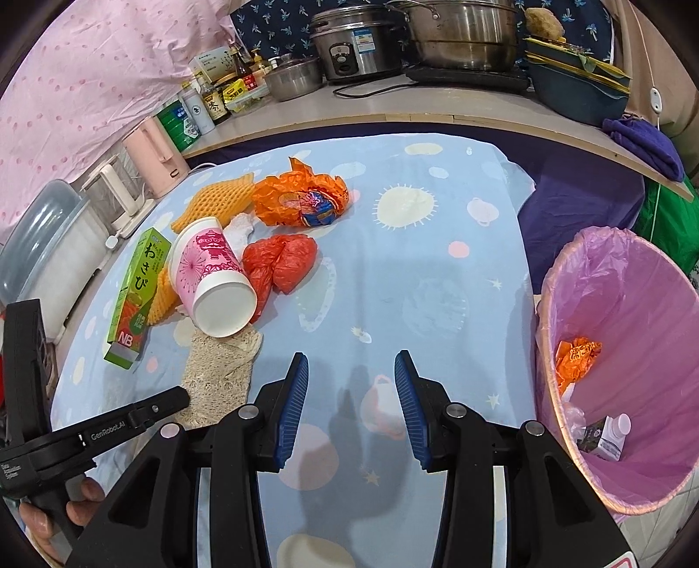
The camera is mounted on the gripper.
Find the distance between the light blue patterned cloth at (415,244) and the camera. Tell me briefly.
The distance between the lens and the light blue patterned cloth at (415,244) is 23.2 centimetres.
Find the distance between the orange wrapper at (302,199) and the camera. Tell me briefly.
The distance between the lens and the orange wrapper at (302,199) is 24.4 centimetres.
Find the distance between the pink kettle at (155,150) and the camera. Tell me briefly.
The distance between the lens and the pink kettle at (155,150) is 52.8 centimetres.
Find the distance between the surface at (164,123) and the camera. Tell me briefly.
The distance between the lens and the surface at (164,123) is 58.7 centimetres.
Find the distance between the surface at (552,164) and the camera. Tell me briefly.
The distance between the lens and the surface at (552,164) is 37.0 centimetres.
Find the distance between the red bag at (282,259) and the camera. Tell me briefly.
The distance between the lens and the red bag at (282,259) is 22.1 centimetres.
